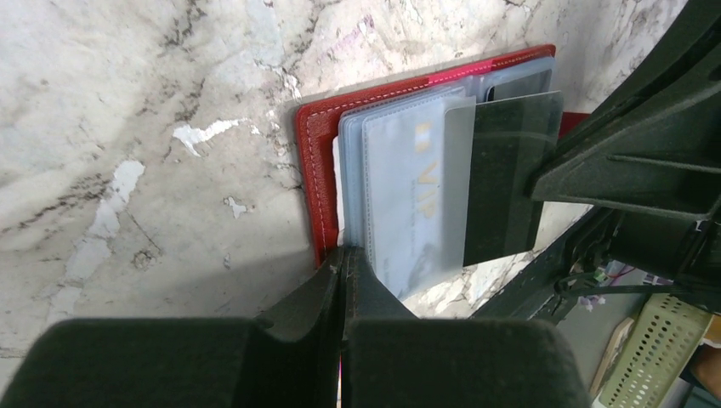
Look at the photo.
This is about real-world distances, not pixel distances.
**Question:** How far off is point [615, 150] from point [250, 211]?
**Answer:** 154 mm

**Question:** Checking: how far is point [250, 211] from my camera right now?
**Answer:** 122 mm

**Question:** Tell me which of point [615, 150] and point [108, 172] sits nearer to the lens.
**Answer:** Point [108, 172]

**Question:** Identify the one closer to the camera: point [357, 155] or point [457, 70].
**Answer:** Point [357, 155]

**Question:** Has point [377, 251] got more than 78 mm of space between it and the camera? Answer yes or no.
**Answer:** Yes

